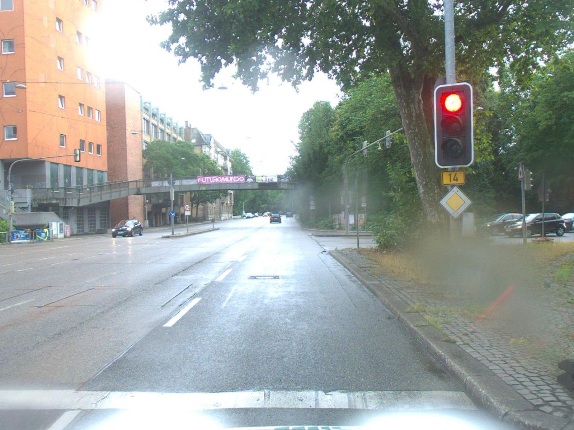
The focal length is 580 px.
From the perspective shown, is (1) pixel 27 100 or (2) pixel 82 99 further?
(2) pixel 82 99

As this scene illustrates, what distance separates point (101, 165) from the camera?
7066cm

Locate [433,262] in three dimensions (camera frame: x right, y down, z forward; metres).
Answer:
(4.06, 1.26, 16.02)

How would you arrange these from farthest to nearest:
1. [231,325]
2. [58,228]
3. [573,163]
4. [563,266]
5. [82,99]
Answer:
[82,99] > [573,163] > [58,228] > [563,266] > [231,325]

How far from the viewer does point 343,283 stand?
1286 centimetres

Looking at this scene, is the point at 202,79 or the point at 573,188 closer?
the point at 202,79

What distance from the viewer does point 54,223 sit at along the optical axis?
53.5m

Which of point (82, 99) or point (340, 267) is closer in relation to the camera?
point (340, 267)

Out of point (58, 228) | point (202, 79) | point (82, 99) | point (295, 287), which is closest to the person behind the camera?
point (295, 287)

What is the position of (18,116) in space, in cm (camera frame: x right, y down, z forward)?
(-2568, -902, 5547)

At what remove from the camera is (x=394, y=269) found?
14.1 metres

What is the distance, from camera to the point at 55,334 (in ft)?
24.8

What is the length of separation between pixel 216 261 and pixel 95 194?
44.9m

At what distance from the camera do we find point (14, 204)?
146 ft

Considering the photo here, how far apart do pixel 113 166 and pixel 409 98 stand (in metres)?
61.8

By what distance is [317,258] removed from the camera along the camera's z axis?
2058cm

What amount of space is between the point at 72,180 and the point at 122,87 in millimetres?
19052

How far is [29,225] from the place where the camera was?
173ft

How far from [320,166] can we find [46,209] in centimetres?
2885

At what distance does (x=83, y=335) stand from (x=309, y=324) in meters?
3.02

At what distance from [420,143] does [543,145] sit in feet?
141

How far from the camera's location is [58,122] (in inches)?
2398

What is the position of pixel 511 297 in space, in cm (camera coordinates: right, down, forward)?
(379, 132, 974)
